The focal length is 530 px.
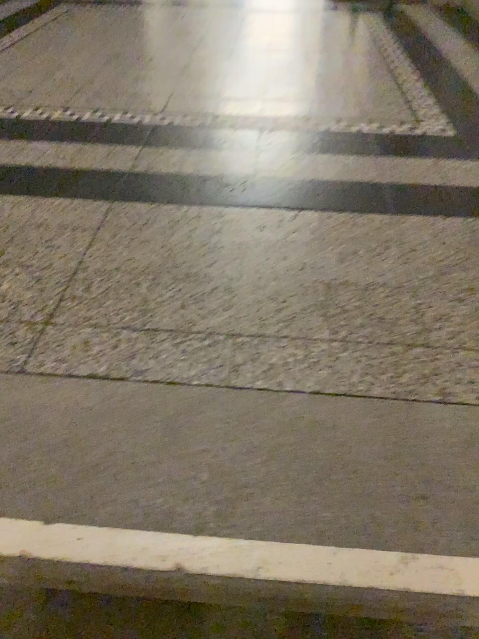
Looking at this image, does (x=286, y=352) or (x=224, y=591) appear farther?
(x=286, y=352)

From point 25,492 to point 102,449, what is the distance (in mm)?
129

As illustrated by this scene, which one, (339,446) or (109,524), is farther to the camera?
(339,446)

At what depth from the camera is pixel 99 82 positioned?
2520mm

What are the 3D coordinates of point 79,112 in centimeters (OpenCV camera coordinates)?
(-66, -83, 219)

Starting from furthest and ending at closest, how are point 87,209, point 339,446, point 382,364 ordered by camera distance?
point 87,209, point 382,364, point 339,446

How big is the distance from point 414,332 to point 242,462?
481mm

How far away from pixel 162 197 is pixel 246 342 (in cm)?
71

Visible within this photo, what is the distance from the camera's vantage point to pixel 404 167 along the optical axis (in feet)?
5.82

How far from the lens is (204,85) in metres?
2.49

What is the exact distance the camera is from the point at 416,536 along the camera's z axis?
0.78 meters

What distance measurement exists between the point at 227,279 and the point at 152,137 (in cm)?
96

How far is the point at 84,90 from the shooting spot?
2.43m

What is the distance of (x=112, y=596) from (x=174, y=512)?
0.17m

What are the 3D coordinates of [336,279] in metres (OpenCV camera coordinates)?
(0.24, -0.08, 1.27)

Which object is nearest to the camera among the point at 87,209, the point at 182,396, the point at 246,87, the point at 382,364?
the point at 182,396

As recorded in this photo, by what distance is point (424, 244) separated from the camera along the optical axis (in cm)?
141

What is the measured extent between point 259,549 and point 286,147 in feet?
4.91

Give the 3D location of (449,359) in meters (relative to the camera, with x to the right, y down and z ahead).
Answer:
(0.42, 0.09, 1.05)

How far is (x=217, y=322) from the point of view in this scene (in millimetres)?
1139

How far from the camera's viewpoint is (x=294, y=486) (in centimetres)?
82

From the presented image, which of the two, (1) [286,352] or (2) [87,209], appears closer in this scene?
(1) [286,352]

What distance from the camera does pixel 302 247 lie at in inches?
54.7
